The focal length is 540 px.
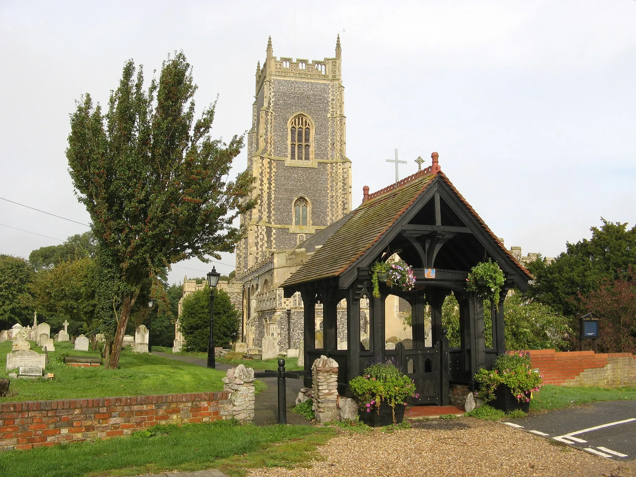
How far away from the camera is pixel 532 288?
3094 centimetres

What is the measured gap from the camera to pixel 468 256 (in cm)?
1132

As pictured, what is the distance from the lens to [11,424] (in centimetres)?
714

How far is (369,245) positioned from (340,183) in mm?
45761

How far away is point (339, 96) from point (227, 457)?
53424 millimetres

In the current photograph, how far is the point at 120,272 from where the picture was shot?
50.5ft

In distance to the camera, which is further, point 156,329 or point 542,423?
point 156,329

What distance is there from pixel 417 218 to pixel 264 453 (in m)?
6.31

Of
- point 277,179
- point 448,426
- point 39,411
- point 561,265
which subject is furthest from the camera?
point 277,179

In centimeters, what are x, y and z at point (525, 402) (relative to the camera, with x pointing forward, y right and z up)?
(1048, 401, -318)

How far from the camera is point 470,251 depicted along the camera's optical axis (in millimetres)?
11234

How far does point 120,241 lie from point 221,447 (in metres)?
8.84

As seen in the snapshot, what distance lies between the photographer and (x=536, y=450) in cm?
786

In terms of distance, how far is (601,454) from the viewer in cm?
761

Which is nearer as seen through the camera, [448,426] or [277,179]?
[448,426]

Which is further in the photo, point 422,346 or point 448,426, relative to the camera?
point 422,346

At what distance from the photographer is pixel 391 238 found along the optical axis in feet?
32.7

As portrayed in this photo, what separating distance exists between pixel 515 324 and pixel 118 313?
13.6 meters

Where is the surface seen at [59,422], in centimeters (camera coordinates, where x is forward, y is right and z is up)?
(746, -356, -254)

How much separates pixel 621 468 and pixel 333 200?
160ft

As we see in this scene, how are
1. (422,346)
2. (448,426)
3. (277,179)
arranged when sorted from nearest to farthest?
(448,426)
(422,346)
(277,179)

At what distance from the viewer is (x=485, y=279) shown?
10273 millimetres

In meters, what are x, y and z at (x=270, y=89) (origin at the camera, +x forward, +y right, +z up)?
(56.22, -4.91, 15.41)
